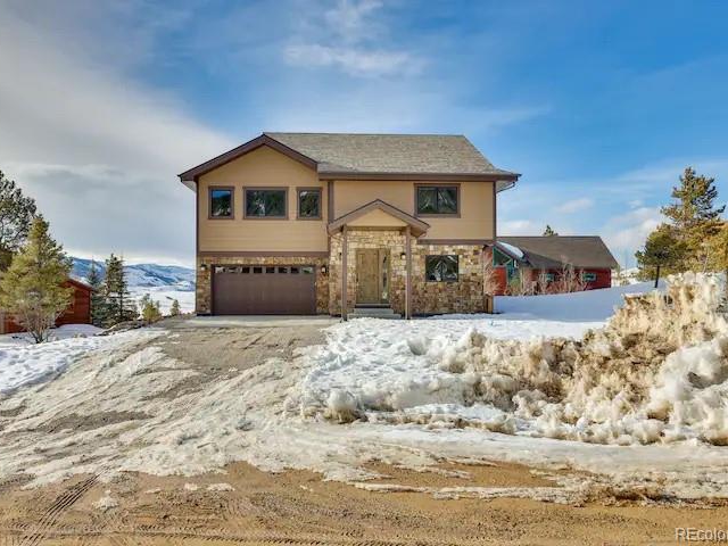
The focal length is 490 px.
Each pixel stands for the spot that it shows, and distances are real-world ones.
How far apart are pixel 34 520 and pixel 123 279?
3345cm

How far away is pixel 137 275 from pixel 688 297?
6554 centimetres

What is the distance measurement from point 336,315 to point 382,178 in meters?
5.29

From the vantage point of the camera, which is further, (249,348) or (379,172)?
(379,172)

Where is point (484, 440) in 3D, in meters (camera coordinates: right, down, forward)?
(1.38, 1.93, 5.66)

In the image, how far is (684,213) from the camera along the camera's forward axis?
27.9m

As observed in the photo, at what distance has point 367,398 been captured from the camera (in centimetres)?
702

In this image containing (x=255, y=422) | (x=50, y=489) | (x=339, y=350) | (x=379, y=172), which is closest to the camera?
(x=50, y=489)

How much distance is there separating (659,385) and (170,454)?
6.26m

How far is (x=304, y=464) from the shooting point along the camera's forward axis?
16.5 feet

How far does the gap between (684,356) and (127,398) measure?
8.34 m

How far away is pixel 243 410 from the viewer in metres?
6.96

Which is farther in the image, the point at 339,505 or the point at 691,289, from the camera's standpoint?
the point at 691,289

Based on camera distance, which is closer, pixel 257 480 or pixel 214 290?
pixel 257 480

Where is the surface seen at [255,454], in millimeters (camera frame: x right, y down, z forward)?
(-1185, 1976, 5325)

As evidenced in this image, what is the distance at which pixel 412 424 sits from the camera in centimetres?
633

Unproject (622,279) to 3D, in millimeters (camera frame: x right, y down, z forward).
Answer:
(17424, 412, 33324)

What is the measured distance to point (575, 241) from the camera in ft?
116

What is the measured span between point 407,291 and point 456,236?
3552mm

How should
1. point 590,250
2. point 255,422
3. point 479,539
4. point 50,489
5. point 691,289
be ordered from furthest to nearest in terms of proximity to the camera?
1. point 590,250
2. point 691,289
3. point 255,422
4. point 50,489
5. point 479,539

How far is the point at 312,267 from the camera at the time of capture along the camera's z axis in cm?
1811

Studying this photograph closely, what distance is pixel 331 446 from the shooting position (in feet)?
18.0

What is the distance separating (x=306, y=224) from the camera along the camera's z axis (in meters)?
18.0
